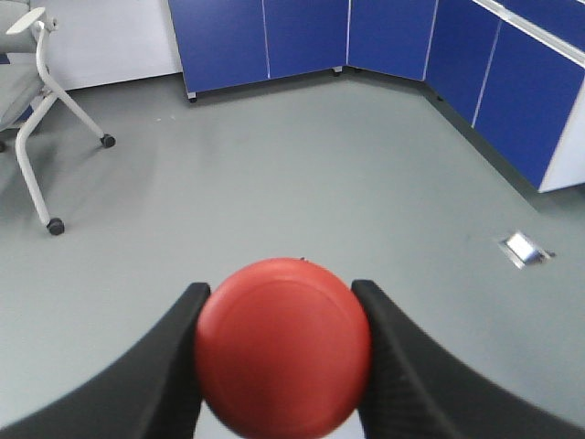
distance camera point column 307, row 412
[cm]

approx. 11.0 cm

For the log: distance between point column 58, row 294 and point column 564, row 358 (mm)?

approx. 1435 mm

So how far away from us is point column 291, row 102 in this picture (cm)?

approx. 212.7 cm

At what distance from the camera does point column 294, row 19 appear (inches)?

approx. 79.4 in

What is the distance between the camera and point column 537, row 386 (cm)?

approx. 109.6 cm

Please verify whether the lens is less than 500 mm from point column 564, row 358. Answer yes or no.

no

